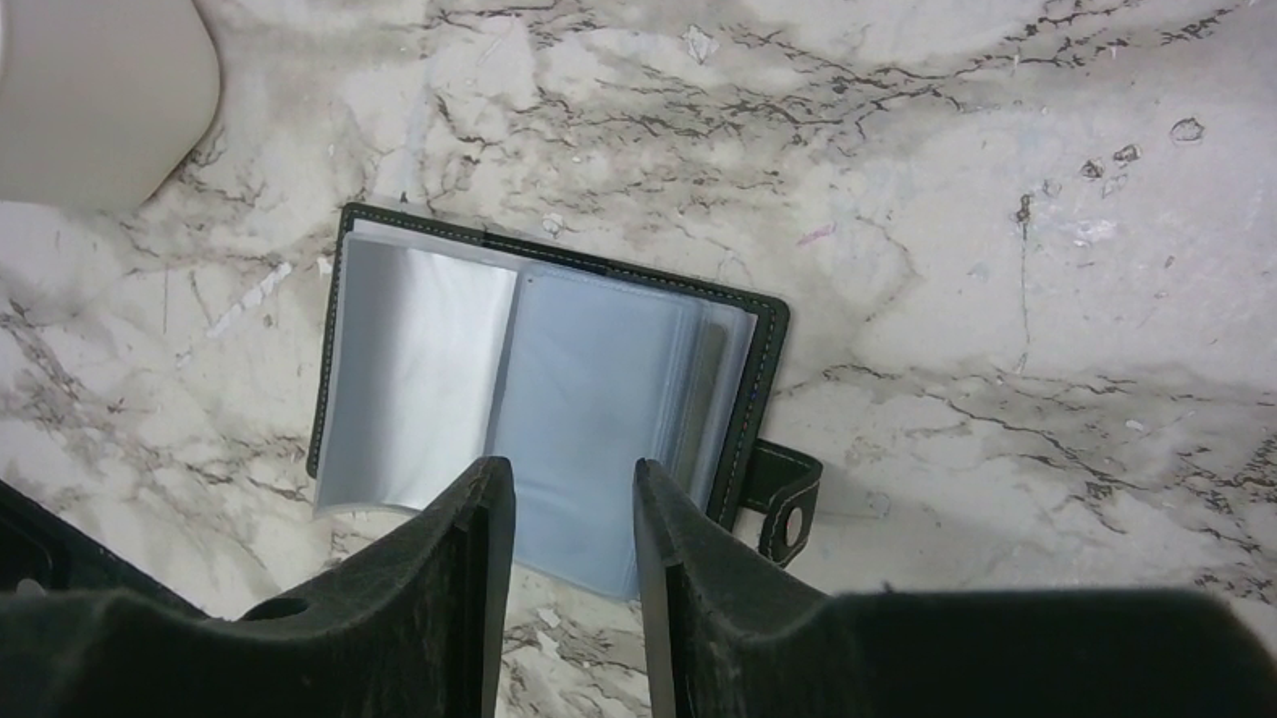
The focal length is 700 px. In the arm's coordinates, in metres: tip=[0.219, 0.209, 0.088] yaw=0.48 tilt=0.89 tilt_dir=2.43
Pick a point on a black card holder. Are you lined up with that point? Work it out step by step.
Black card holder: at (765, 468)
Spot straight below the gripper: (664, 436)
Gap right in the picture ≈ 0.026 m
Gap up in the picture ≈ -0.010 m
Picture right, in the arm's axes = (cos(yaw), sin(yaw)) = (cos(0.48), sin(0.48)) = (0.887, 0.462)
Picture up, in the arm's axes = (-sin(yaw), cos(yaw)) = (-0.462, 0.887)
Move = gap right × picture right + gap up × picture up = 0.026 × (0.887, 0.462) + (-0.010) × (-0.462, 0.887) = (0.028, 0.003) m
Target = tip + move = (0.219, 0.209) + (0.028, 0.003) = (0.247, 0.212) m
Length of the move = √(0.028² + 0.003²) = 0.028 m
Lined up (within 0.02 m)? 0.028 ≥ 0.02, so no
